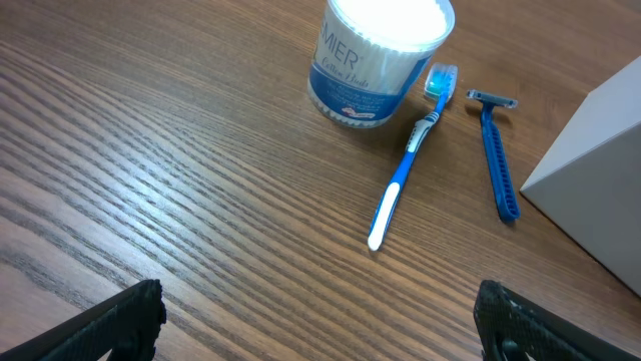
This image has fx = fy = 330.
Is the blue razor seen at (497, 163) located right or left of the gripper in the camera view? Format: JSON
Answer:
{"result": "right"}
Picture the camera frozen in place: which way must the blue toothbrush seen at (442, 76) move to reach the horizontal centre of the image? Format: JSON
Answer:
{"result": "left"}
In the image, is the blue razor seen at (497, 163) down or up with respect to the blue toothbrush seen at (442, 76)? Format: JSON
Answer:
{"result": "down"}
